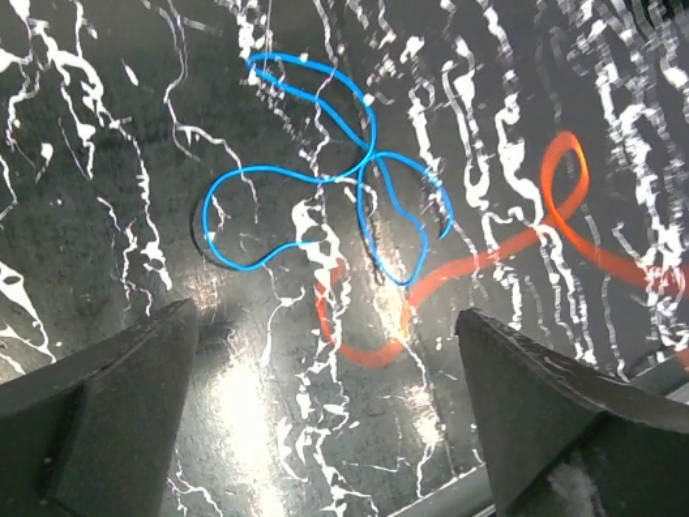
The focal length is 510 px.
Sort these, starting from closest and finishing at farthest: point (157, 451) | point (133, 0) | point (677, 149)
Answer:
point (157, 451) < point (133, 0) < point (677, 149)

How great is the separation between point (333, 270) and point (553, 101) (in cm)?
23.2

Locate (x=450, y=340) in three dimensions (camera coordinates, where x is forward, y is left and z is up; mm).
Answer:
(342, -71, -55)

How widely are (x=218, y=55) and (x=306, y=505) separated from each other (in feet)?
0.87

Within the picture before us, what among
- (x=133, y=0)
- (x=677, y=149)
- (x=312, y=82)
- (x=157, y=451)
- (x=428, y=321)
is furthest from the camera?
(x=677, y=149)

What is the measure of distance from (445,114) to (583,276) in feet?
0.55

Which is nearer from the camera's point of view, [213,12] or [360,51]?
[213,12]

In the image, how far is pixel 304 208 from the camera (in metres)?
0.30

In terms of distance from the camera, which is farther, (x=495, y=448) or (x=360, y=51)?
(x=360, y=51)

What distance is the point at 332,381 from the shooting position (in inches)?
12.00

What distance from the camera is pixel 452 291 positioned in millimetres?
345

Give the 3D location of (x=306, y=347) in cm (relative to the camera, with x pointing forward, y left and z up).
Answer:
(30.0, 2.3, -5.2)

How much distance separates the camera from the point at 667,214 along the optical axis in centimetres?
44.5

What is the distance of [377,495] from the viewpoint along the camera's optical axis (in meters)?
0.31

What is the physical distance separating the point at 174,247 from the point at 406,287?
0.479 ft

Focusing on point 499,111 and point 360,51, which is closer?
point 360,51

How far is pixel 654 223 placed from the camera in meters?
0.44

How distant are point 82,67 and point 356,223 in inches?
6.83

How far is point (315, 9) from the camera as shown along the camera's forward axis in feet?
1.04

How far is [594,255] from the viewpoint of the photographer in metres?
0.40

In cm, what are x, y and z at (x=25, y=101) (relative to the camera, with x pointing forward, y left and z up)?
(24.7, 15.8, 7.8)

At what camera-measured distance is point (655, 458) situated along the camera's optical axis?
0.06 metres

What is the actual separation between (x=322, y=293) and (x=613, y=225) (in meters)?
0.26
